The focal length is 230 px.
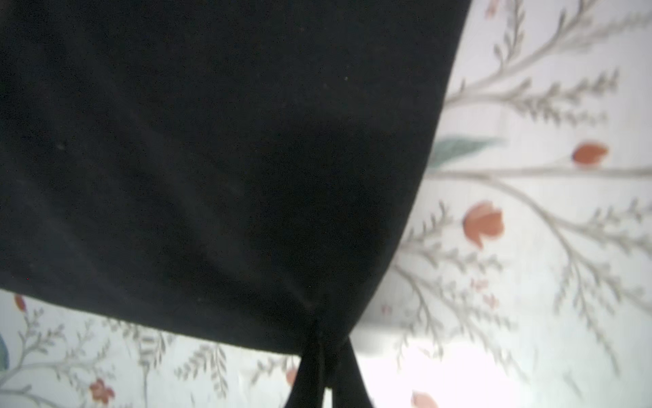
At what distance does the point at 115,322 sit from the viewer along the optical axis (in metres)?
0.116

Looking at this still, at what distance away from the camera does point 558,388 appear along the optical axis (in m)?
0.090

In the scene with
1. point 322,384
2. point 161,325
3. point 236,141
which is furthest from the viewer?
point 161,325

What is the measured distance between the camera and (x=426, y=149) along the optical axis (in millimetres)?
89

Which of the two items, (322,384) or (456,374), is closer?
(322,384)

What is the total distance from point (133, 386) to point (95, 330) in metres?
0.033

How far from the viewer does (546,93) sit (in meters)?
0.082

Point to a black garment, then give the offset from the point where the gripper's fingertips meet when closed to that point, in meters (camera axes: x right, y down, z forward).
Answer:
(211,159), offset (-0.045, -0.068, -0.003)

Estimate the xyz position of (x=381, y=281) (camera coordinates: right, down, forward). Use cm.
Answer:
(2.3, 3.0, 9.6)

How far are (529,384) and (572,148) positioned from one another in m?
0.087

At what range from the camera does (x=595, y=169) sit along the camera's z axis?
0.082 meters

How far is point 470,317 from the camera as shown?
3.63 inches

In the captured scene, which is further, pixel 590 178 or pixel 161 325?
pixel 161 325

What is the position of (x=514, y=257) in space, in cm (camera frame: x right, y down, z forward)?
(7.2, 1.9, 8.8)

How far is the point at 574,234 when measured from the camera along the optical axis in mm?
84

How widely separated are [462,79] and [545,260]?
71 millimetres

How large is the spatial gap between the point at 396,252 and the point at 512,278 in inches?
1.75

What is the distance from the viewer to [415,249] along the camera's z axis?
0.093 meters
